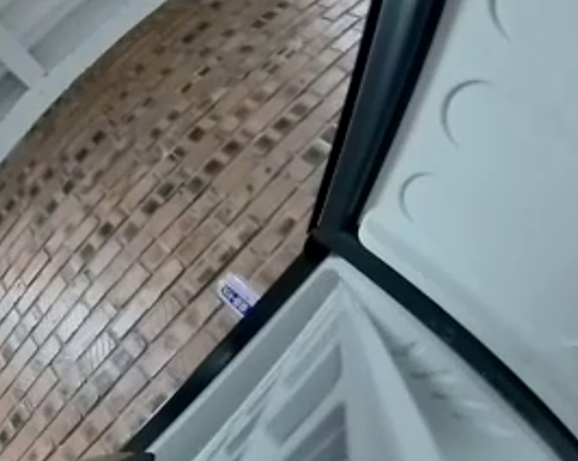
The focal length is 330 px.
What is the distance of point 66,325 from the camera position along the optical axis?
2.235ft

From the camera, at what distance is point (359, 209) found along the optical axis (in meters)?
0.240

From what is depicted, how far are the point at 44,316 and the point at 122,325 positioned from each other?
0.263 meters

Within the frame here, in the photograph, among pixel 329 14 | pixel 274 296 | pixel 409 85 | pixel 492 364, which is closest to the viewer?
pixel 409 85

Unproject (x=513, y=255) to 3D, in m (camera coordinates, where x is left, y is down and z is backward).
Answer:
(-0.131, 0.010, -0.182)

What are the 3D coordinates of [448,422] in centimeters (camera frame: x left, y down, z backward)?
(-23.0, 24.9, -39.3)

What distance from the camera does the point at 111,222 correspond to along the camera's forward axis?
79.2cm

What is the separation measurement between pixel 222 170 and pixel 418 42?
70.4cm

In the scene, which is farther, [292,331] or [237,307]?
[237,307]

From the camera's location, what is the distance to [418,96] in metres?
0.176

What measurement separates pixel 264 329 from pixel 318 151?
1.966 ft

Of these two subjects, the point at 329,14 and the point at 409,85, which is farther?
the point at 329,14

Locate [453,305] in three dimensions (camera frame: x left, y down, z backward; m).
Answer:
(-0.109, 0.045, -0.208)

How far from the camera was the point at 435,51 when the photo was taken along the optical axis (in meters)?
0.155

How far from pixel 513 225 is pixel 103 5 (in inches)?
78.67

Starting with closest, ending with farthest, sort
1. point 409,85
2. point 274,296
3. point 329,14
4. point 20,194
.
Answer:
1. point 409,85
2. point 274,296
3. point 20,194
4. point 329,14

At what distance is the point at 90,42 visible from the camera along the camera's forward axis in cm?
120.6

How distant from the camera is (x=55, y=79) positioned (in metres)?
1.142

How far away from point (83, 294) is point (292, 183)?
0.587 m

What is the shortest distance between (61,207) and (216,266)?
0.545 metres

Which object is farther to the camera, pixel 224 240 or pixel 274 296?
pixel 224 240

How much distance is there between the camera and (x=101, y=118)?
0.973 metres

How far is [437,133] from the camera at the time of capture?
0.594 ft
